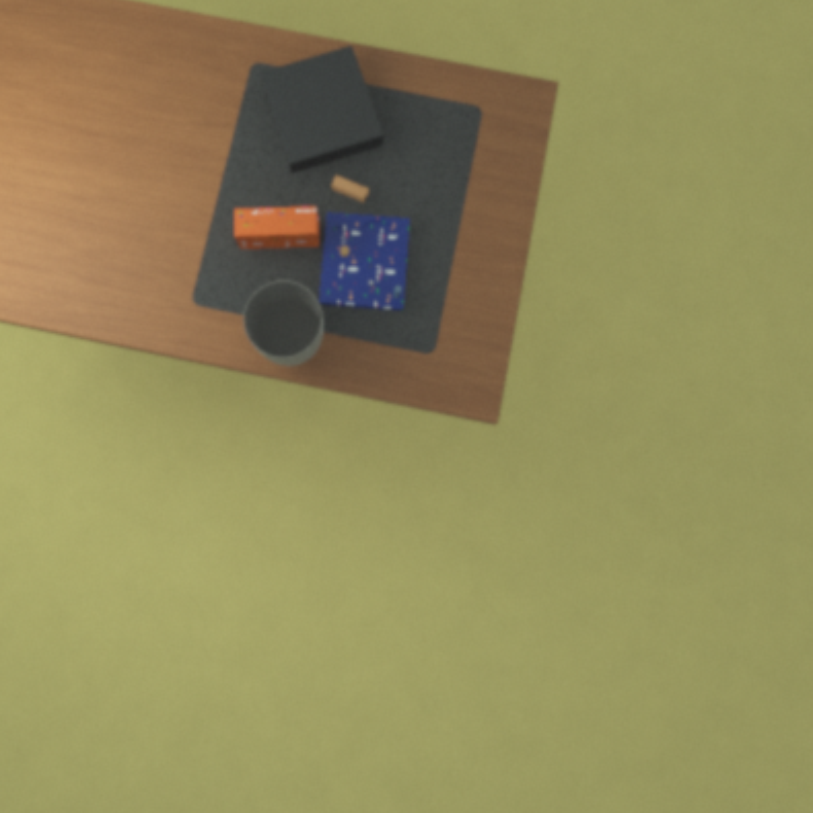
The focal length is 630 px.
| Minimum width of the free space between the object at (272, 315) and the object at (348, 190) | 18.2 centimetres |
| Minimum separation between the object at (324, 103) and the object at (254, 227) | 7.8 centimetres |
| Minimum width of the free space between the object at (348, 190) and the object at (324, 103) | 3.1 centimetres |
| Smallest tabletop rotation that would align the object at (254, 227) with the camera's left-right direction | 3 deg |
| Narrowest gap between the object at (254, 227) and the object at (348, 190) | 5.6 centimetres |
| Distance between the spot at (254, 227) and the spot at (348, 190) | 16.2 centimetres |
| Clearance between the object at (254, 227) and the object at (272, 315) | 7.9 centimetres |
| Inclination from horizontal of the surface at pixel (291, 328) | 0 deg |
